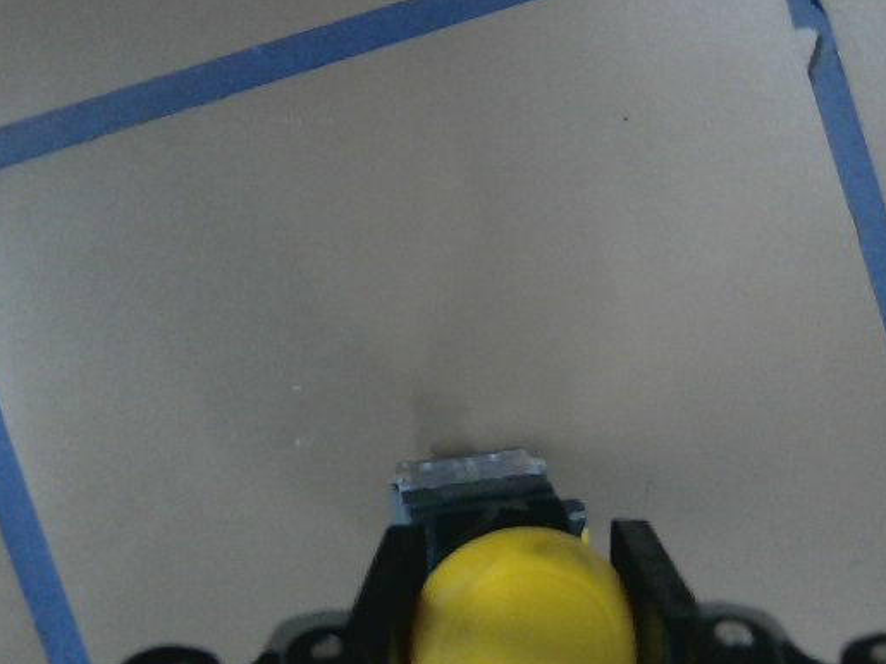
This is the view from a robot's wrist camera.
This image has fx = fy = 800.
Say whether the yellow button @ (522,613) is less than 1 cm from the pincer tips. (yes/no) no
